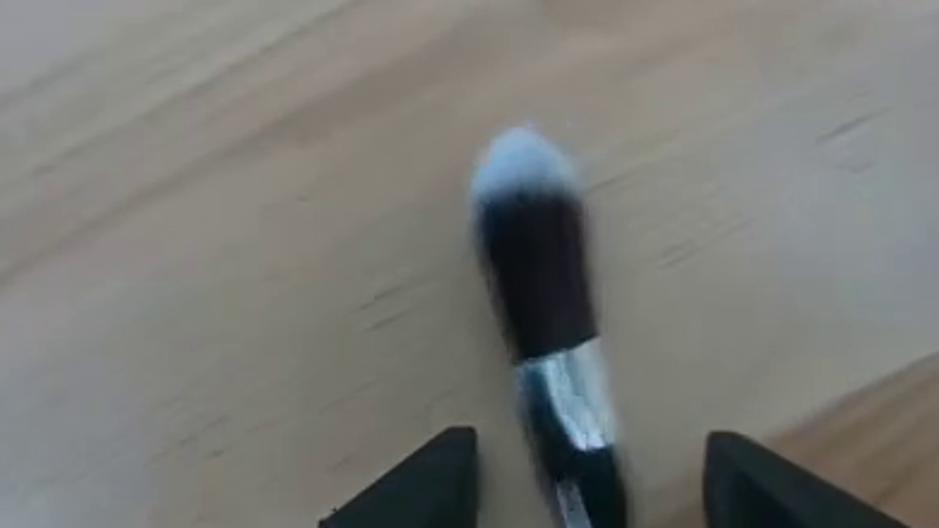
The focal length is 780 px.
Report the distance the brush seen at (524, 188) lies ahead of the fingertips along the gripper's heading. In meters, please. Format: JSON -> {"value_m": 0.007}
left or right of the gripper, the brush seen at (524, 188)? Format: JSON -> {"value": "left"}
